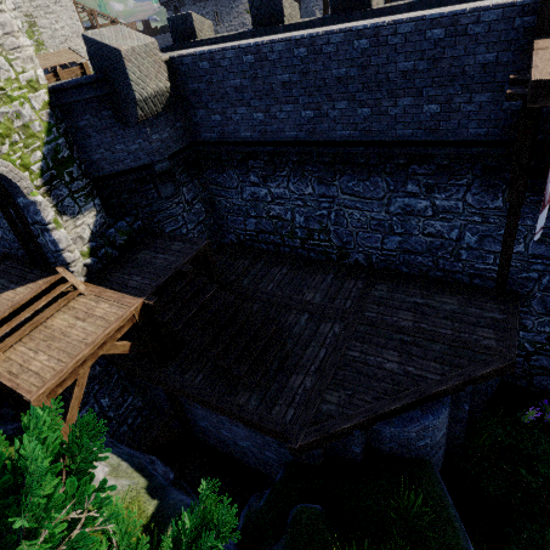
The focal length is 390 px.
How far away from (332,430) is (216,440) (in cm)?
511

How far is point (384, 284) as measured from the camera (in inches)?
472

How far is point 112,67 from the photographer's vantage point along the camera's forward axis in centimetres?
926

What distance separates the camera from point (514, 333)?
32.3 feet

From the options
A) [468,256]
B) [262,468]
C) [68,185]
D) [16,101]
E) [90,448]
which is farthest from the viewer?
[262,468]

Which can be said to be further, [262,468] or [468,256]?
[262,468]

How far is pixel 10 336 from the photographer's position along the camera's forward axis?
31.1ft

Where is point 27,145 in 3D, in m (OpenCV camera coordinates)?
(-6.16, -3.25, 9.10)

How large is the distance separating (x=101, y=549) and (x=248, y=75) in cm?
1022

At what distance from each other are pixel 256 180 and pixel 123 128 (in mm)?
4427

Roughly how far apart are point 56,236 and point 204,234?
5565mm

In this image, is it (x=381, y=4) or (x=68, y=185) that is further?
(x=381, y=4)

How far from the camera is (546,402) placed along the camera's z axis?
12163 millimetres

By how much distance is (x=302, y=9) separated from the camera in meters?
59.3

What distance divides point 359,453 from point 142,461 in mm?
5117

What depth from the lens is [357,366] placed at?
9813 mm

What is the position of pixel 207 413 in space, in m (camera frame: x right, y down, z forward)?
(-1.99, 3.92, 11.46)

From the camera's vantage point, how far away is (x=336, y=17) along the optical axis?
1177 centimetres

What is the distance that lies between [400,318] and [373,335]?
0.94m

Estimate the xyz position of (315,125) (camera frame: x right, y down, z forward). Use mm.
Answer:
(1050, -3998, 10083)

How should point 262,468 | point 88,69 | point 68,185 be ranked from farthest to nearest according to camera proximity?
point 88,69
point 262,468
point 68,185

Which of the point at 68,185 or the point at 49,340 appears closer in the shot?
the point at 49,340

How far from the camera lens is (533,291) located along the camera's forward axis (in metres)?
10.7
